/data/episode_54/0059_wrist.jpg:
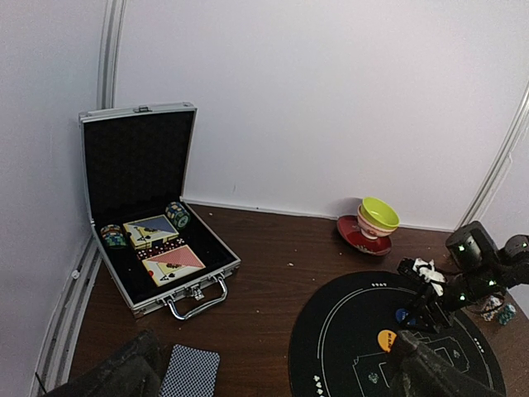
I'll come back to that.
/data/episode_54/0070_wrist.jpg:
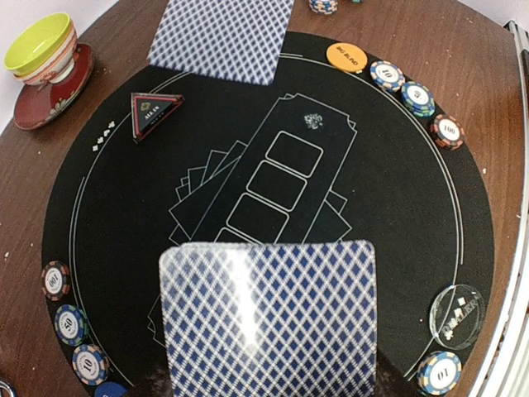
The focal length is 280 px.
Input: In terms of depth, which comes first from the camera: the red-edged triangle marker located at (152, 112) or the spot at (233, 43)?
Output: spot at (233, 43)
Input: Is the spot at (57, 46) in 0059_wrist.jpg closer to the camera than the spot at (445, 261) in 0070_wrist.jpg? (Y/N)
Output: N
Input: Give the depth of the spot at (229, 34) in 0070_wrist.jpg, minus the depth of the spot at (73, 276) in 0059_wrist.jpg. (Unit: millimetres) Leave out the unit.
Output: -313
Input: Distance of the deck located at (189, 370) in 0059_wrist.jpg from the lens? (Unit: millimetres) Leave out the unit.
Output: 305
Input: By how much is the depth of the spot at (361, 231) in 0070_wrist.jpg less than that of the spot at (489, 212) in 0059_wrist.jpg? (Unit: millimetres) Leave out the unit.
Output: 595
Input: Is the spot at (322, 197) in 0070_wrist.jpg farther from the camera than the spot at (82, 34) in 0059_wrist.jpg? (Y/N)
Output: N
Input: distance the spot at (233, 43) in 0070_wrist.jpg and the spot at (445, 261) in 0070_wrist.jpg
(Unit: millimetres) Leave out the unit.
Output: 242
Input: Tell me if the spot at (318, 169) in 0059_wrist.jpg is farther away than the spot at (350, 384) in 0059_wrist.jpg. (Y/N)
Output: Y
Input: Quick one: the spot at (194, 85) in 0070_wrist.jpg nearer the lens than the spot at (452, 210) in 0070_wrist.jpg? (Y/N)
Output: N
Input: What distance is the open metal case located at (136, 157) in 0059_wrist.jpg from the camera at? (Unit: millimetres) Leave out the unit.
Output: 439
